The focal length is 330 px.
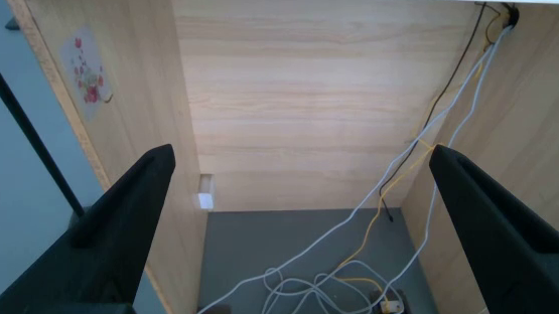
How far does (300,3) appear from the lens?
76.0cm

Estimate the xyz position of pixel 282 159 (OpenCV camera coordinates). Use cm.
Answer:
(0.8, 1.4, 107.0)

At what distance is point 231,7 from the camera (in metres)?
0.749

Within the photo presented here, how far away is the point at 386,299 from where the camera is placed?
1.058 m

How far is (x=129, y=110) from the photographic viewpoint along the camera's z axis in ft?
1.514

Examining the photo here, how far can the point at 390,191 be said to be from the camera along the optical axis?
3.997 ft

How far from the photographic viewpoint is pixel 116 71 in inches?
16.49

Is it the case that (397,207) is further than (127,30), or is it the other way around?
(397,207)

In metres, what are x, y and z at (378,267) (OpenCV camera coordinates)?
(0.325, 0.369, 1.130)

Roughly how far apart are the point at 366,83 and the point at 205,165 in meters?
0.520

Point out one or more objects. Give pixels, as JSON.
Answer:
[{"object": "cables", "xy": [323, 289]}]

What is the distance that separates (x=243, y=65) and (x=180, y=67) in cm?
14.5

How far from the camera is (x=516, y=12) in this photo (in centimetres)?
78.1

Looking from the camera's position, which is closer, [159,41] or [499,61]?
[159,41]

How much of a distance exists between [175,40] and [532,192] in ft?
2.700

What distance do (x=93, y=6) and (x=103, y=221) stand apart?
352 millimetres

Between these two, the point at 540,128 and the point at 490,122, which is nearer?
the point at 540,128

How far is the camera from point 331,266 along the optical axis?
111.7cm
